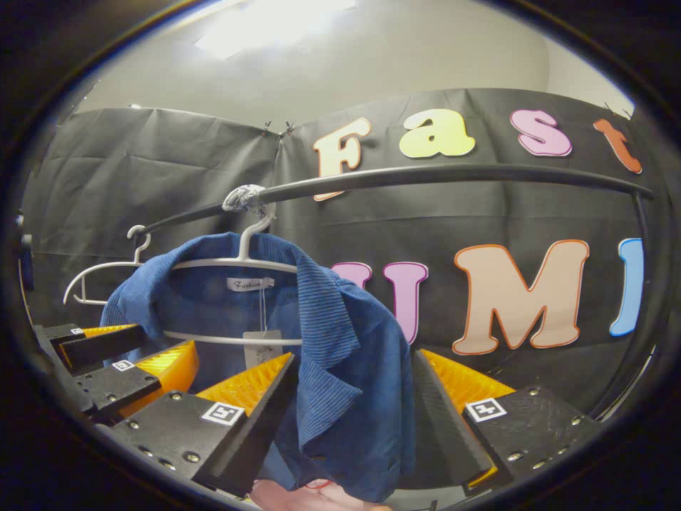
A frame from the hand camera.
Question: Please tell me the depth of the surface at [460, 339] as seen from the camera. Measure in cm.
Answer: That's 46cm.

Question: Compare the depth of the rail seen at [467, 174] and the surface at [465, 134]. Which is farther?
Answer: The farther one is the surface at [465, 134].

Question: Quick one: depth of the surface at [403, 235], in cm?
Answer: Estimated at 57cm.

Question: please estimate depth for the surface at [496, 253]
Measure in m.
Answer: Depth: 0.41m.

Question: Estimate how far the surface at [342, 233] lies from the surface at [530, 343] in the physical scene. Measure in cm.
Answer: That's roughly 63cm.

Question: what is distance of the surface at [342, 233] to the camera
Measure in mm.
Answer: Approximately 692mm.

